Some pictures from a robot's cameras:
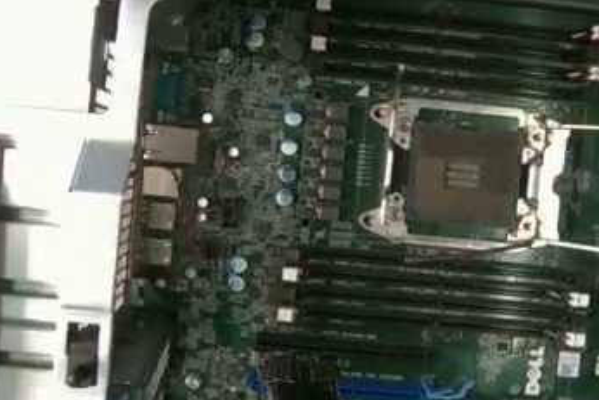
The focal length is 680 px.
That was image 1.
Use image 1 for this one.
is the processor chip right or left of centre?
right
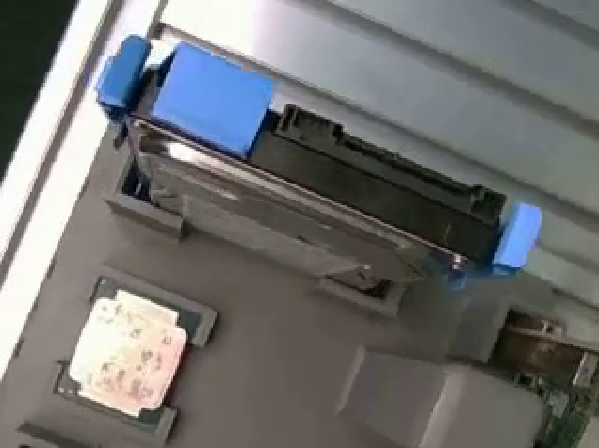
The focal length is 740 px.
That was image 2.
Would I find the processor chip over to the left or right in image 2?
left
